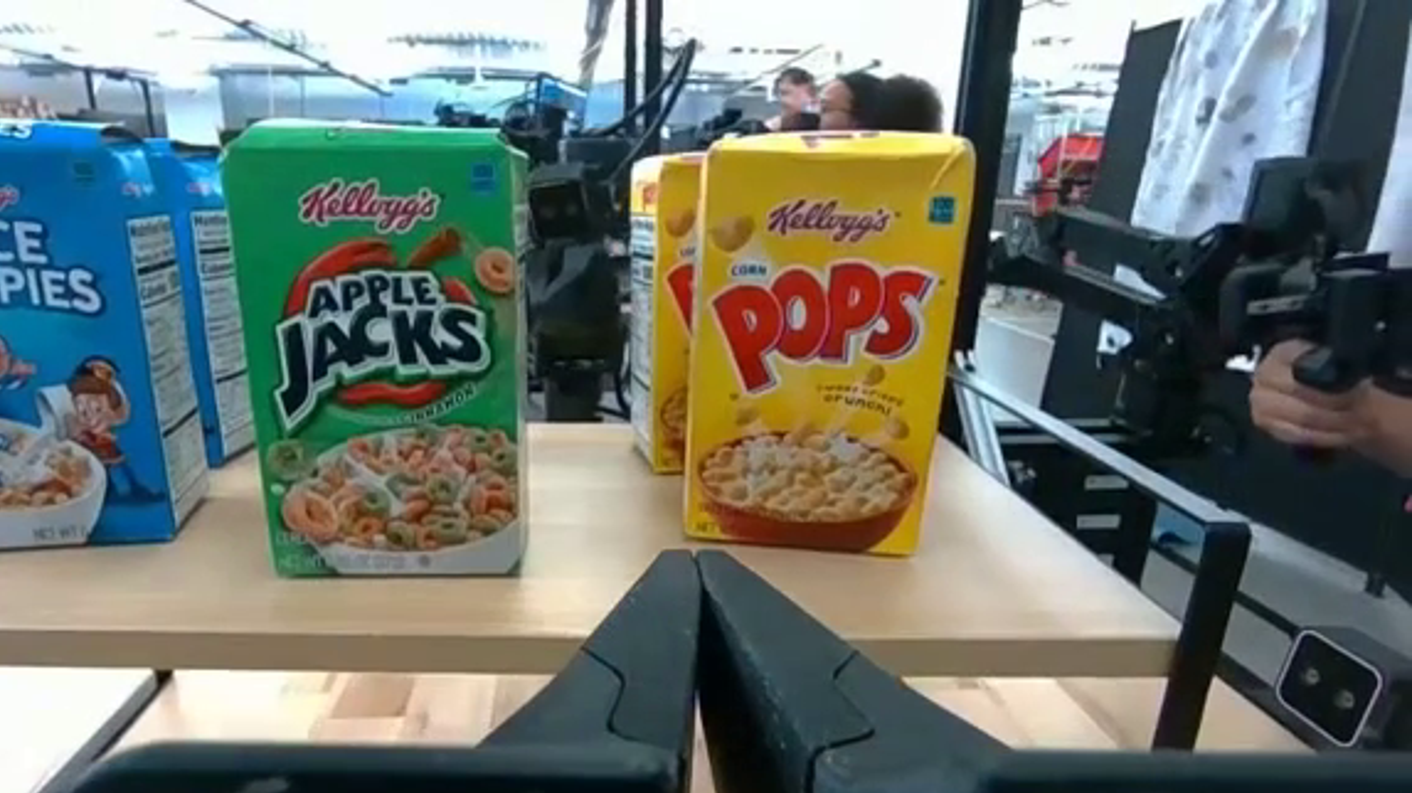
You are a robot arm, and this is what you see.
Would the yellow box at (834, 208) turn out too wide for fingers spreading to 1.6 inches? Reply YES or NO. YES
left or right: which way does the yellow box at (834, 208) go to reach the green box at (373, 208)? left
Given that the yellow box at (834, 208) won't move, must the blue cereal box at (1, 217) go left or right to reach it? right
Would the robot find the green box at (373, 208) too wide for its fingers, which open to 1.5 inches? Reply YES or NO. YES
